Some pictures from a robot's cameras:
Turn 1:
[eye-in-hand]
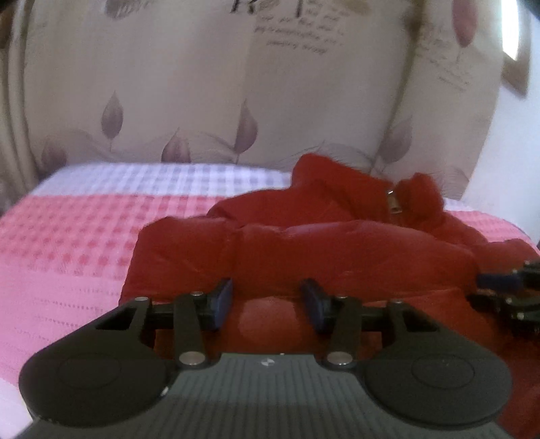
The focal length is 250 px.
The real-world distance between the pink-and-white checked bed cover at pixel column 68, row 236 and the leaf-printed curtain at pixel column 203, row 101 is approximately 0.29 metres.
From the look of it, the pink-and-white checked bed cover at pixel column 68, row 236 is 0.24 metres from the camera.
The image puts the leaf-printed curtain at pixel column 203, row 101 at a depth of 0.37 metres.
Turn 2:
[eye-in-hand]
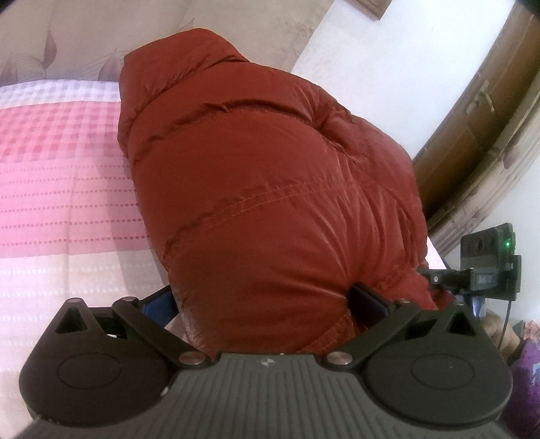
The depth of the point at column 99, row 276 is 0.15 metres.
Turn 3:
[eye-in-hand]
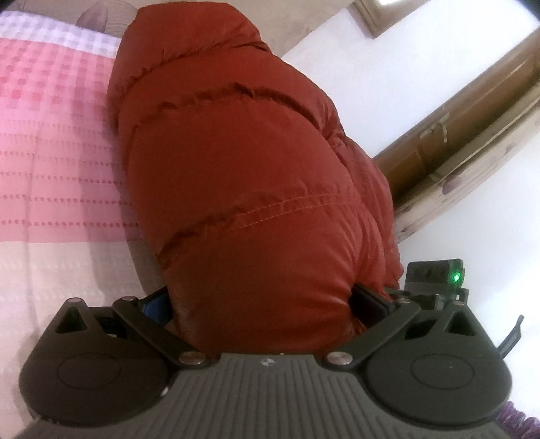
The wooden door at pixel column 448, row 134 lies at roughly 0.90 metres from the camera.
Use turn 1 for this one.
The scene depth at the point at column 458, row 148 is 0.38 metres.
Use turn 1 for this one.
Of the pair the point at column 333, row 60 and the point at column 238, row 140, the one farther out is the point at column 238, row 140.
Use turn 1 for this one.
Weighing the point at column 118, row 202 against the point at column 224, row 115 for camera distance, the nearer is the point at column 118, row 202.
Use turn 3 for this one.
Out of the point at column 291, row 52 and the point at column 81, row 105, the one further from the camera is the point at column 291, row 52.
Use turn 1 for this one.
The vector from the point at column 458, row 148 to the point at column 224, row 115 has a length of 0.45 metres.
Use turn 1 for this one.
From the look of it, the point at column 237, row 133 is 0.39 metres from the camera.
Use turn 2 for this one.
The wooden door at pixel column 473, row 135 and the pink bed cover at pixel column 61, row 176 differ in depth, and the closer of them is the pink bed cover.
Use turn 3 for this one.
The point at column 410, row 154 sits 0.97 metres from the camera.
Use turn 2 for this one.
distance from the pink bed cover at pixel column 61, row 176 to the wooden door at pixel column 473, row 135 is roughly 1.33 metres
